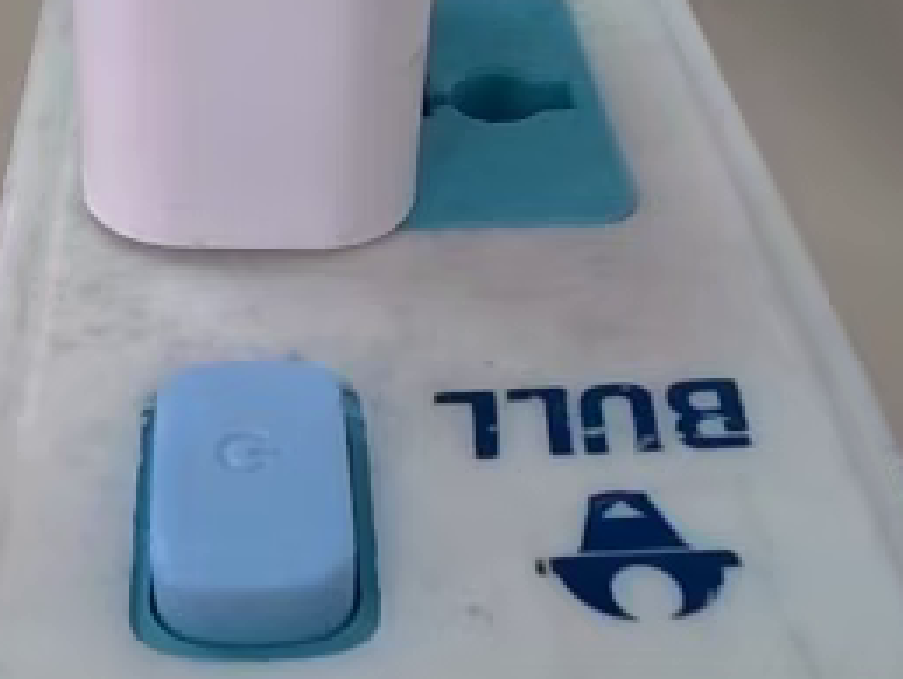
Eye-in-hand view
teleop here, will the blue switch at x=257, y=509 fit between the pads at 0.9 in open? yes
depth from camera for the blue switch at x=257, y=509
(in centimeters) 7.2
